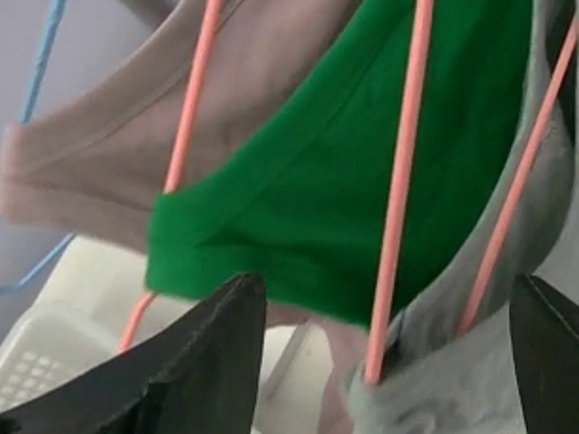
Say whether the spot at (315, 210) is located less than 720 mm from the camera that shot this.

yep

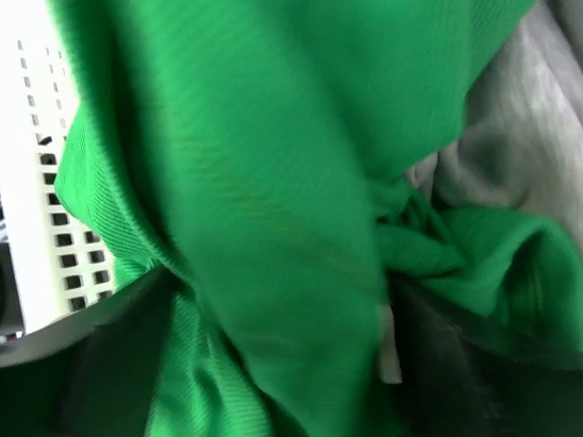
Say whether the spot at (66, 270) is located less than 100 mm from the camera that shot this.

nope

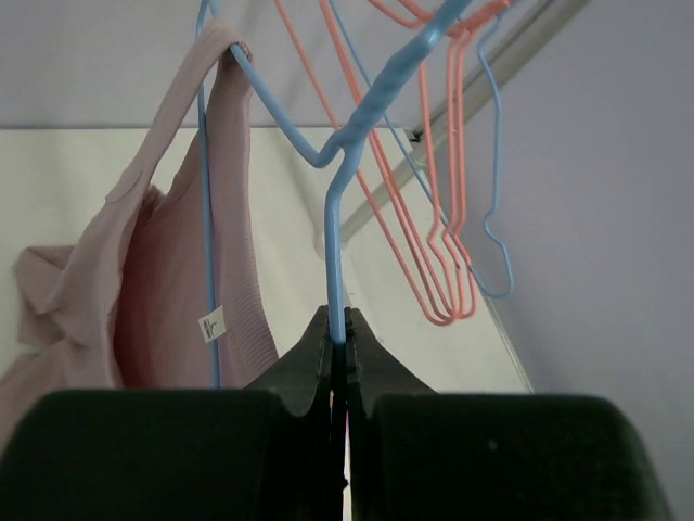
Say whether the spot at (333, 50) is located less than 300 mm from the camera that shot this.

nope

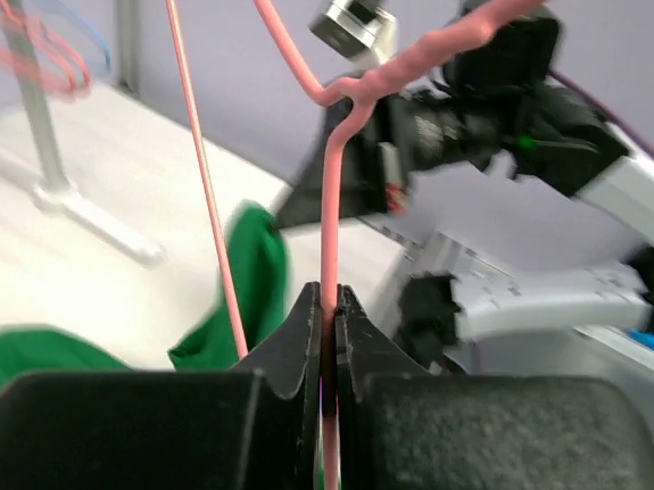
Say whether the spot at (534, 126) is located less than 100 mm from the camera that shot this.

nope

